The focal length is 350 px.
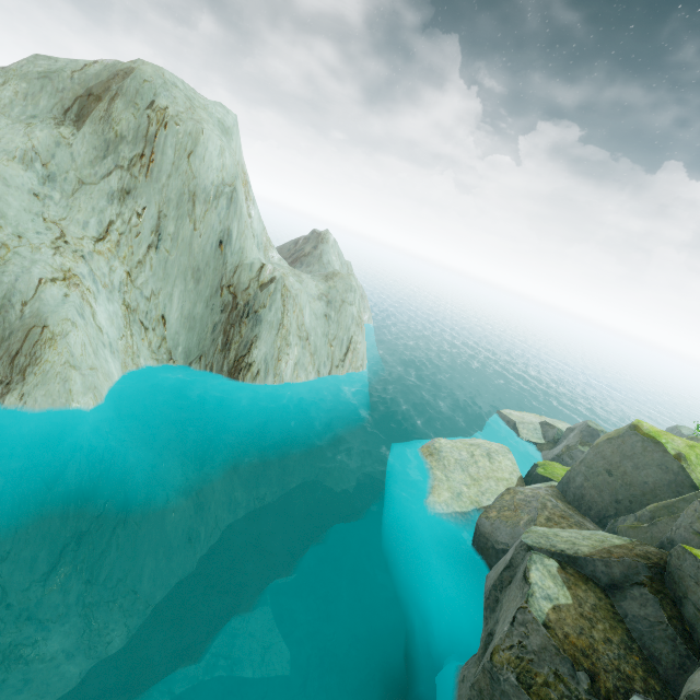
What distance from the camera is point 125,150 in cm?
1677

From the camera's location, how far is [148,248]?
1770cm

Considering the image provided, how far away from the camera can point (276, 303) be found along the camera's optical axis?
800 inches

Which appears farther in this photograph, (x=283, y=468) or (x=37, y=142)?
(x=283, y=468)

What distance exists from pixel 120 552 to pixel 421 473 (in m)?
14.4

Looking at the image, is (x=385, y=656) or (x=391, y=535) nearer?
(x=385, y=656)

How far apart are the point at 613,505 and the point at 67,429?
2231cm

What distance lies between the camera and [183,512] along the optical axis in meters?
16.9

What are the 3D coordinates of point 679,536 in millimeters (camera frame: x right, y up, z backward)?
(8708, -4924, -9242)

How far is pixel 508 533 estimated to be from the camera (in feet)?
44.5

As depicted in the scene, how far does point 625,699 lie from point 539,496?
27.3ft

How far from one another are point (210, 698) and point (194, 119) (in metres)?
23.7

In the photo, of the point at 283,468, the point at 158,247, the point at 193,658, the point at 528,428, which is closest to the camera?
the point at 193,658

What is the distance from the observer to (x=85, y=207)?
52.7 ft

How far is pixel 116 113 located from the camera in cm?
1656

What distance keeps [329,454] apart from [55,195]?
20.8m

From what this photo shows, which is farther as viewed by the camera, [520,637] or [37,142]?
[37,142]

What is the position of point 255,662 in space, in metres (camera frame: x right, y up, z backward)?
(-3.15, -10.39, -11.64)

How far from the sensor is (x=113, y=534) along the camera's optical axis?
50.0 feet

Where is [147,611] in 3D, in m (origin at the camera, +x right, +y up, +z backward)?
(-9.34, -12.06, -16.11)

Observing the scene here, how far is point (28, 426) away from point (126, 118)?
1439cm

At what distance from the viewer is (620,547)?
937 centimetres

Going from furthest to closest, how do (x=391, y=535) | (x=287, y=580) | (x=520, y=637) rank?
1. (x=391, y=535)
2. (x=287, y=580)
3. (x=520, y=637)
